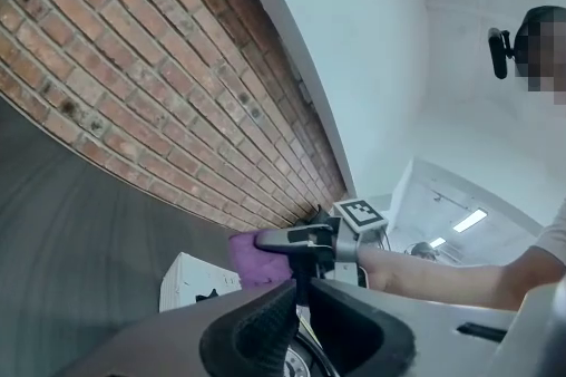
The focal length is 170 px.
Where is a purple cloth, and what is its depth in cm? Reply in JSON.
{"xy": [257, 268], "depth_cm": 20.0}
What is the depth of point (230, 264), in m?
0.473
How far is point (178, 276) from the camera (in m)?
0.196
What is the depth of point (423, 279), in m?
0.175
